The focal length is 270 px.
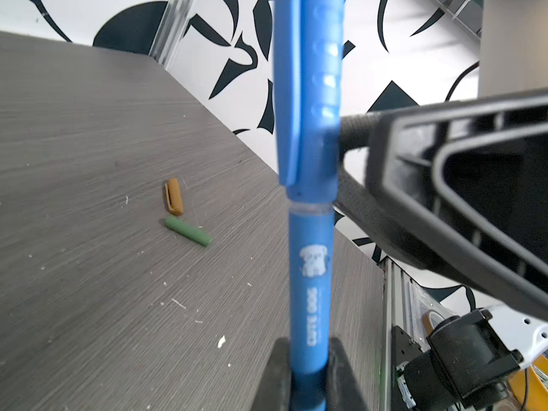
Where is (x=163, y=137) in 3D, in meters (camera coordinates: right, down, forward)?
(-0.182, -0.108, 0.482)

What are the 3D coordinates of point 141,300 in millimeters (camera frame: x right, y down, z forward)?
(-124, 85, 278)

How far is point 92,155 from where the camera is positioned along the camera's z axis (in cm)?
36.8

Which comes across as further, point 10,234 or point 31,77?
point 31,77

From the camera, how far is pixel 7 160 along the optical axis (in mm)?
301

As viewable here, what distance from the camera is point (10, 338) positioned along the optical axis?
0.697 feet

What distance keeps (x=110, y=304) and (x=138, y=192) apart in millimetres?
148

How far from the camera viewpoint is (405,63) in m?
0.531

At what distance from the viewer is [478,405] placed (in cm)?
29.4

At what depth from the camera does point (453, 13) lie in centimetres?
45.0

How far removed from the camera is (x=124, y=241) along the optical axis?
31.1cm

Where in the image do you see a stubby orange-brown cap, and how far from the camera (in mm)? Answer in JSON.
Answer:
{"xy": [174, 196], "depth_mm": 386}

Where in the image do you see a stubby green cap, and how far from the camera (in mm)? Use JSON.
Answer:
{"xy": [187, 230], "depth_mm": 358}

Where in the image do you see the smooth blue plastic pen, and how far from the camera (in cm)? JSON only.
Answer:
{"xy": [310, 283], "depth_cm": 6.4}

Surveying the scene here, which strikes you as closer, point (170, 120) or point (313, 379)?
point (313, 379)

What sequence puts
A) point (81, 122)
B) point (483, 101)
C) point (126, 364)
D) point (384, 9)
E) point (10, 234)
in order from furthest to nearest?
1. point (384, 9)
2. point (81, 122)
3. point (10, 234)
4. point (126, 364)
5. point (483, 101)

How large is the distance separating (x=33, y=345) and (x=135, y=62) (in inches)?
22.27

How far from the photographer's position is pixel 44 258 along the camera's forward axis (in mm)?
258

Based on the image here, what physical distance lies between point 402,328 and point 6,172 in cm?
58.7

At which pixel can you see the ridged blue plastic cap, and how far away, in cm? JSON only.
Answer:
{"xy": [307, 71], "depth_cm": 5.4}

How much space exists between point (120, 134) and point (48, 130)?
8.4cm
